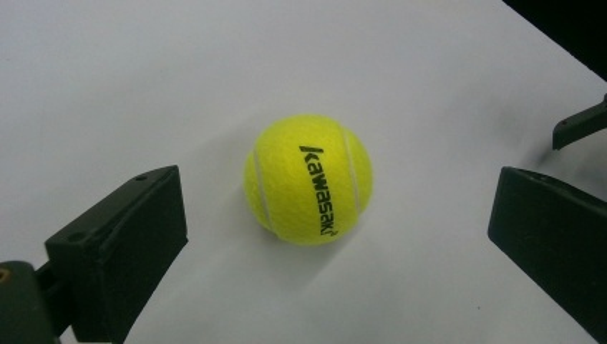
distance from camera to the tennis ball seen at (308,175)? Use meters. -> ~0.131 m
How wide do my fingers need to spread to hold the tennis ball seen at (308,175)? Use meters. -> ~0.058 m
